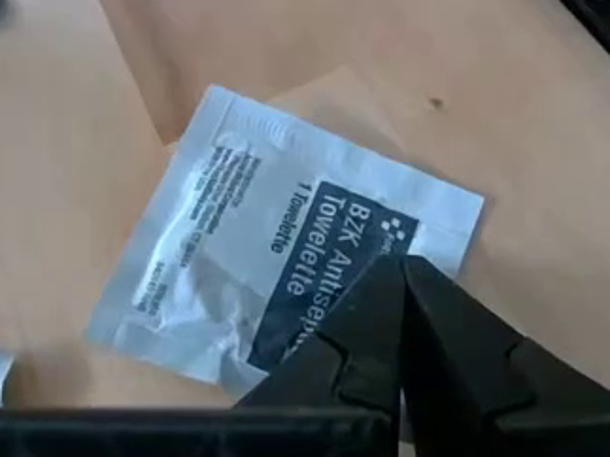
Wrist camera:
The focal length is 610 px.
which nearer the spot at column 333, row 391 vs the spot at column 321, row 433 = spot at column 321, row 433
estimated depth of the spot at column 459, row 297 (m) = 0.086
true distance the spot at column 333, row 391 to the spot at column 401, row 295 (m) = 0.030
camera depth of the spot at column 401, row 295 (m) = 0.090
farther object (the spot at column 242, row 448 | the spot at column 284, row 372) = spot at column 284, row 372
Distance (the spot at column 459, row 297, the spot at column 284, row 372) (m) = 0.031
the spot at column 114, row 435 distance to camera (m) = 0.036
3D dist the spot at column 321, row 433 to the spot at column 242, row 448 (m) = 0.005
